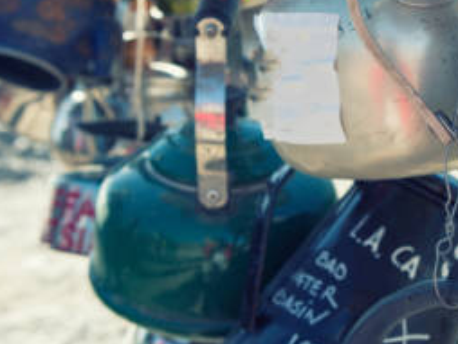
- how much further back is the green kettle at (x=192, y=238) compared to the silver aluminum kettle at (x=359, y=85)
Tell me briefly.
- Estimated 21.6 centimeters.
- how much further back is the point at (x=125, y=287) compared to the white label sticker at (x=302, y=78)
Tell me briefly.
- Estimated 21.5 centimeters.
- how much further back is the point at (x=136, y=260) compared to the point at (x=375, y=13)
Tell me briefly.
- Estimated 22.0 centimeters.
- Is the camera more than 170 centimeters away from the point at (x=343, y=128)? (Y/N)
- N
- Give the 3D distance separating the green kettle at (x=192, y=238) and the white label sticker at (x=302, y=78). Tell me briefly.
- Around 25.2 centimeters, point to point.
